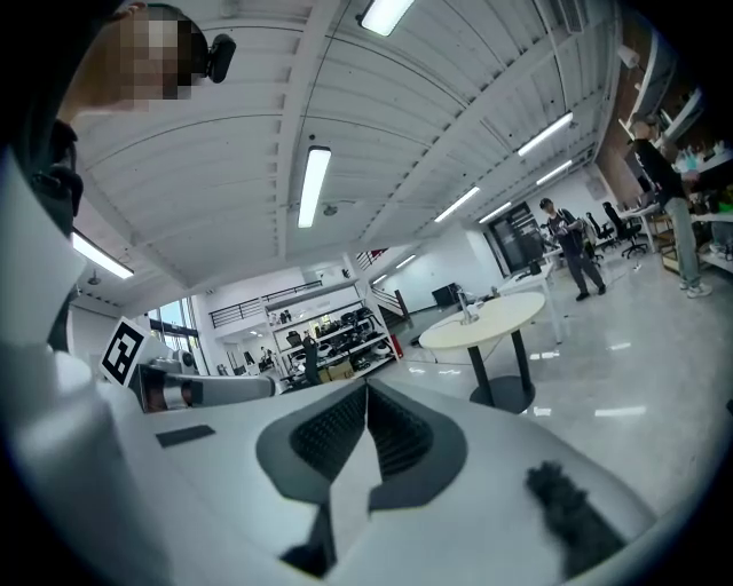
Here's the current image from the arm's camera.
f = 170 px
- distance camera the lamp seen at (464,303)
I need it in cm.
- Around 121.3 centimetres
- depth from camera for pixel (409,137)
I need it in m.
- Around 1.739 metres
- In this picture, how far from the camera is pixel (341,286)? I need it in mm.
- Around 3687 millimetres
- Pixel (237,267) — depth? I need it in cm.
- Around 292.7 centimetres
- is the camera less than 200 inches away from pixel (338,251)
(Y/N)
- Y
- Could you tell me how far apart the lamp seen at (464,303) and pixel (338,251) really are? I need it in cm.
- Around 328.6 centimetres
